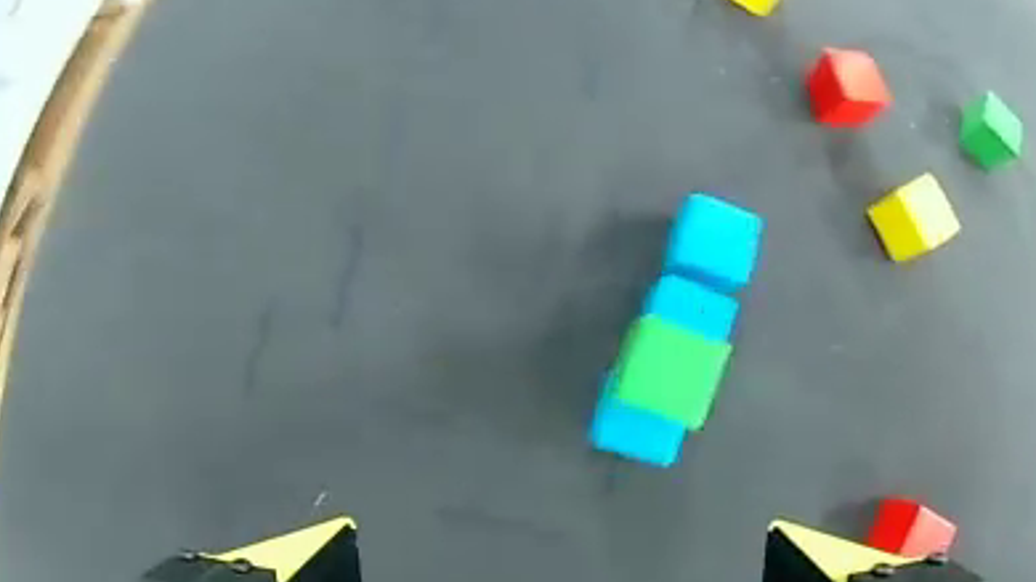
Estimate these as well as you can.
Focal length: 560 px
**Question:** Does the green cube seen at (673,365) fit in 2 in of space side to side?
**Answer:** yes

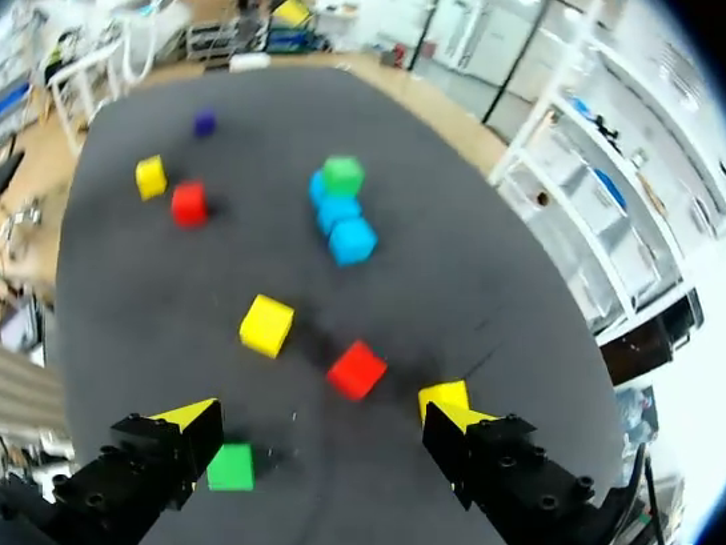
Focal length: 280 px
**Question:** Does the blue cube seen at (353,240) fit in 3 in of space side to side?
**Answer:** yes

